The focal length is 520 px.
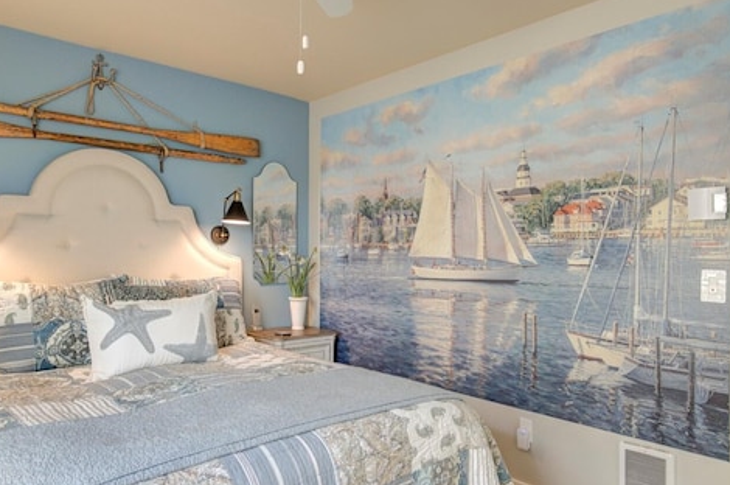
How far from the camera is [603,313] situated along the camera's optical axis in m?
2.56

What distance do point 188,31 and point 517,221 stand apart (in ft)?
7.01

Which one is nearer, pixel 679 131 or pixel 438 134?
pixel 679 131

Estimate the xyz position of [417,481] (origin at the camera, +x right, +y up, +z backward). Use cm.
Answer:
(18, -83, -176)

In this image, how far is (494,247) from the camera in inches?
120

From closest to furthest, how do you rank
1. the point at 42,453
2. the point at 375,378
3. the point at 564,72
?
1. the point at 42,453
2. the point at 375,378
3. the point at 564,72

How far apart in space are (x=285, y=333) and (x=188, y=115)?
5.50 feet

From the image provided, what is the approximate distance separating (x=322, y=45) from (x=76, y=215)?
1777mm

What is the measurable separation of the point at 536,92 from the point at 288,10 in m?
1.39

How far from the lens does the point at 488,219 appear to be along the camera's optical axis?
3095 mm

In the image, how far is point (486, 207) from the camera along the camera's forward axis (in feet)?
10.2

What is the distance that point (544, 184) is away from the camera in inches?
111

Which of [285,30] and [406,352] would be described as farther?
[406,352]

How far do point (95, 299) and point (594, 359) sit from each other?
258 cm

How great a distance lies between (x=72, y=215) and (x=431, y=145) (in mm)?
2245

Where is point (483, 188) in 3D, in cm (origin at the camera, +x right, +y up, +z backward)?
(71, 31, -313)

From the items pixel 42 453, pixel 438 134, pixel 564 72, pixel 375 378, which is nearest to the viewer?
pixel 42 453

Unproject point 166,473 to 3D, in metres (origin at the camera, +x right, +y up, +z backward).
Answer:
(-0.51, -0.60, -1.30)

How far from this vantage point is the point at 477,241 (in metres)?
3.15

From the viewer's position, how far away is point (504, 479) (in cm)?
203

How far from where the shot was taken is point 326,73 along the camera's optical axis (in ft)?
12.0

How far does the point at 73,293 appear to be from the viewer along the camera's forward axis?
2705mm

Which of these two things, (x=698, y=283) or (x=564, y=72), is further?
(x=564, y=72)
